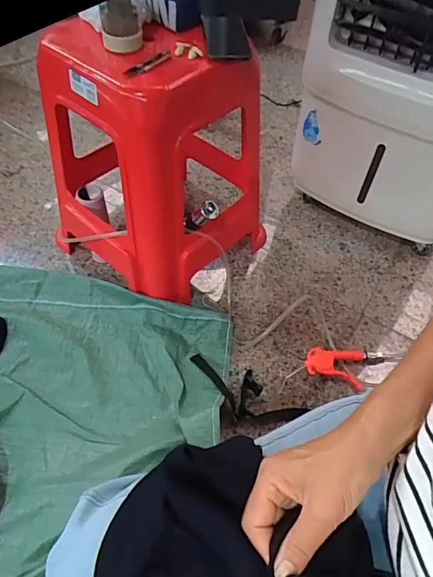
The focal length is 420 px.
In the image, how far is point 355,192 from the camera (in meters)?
1.029

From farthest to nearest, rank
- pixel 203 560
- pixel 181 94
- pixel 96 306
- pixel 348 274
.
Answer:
pixel 348 274, pixel 96 306, pixel 181 94, pixel 203 560

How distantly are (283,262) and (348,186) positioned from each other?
242 mm

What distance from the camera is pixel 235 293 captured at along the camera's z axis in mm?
1014

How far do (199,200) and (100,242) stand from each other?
0.396m

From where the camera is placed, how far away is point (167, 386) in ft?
2.841

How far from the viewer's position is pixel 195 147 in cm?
106.7

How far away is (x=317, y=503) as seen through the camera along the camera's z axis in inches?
11.84

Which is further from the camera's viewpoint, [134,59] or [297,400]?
[297,400]

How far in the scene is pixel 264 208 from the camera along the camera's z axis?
1.187 meters

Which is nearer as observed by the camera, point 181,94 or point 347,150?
point 181,94

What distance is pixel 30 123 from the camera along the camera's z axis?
52.55 inches

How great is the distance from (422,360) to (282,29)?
5.613ft

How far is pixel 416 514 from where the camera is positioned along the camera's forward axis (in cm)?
30.4

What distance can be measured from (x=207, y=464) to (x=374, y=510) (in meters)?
0.155

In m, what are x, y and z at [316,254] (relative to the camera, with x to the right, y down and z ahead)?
(0.265, -0.089, 1.107)

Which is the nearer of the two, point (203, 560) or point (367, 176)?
point (203, 560)

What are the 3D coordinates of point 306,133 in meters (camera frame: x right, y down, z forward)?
(0.219, -0.378, 1.020)

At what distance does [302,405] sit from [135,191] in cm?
54.1

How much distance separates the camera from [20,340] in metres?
0.894

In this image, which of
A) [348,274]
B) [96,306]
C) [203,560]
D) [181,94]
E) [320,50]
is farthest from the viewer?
[348,274]

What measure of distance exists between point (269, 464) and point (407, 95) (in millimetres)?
765

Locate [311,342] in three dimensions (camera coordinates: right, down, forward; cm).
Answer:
(21.4, 12.2, 94.2)
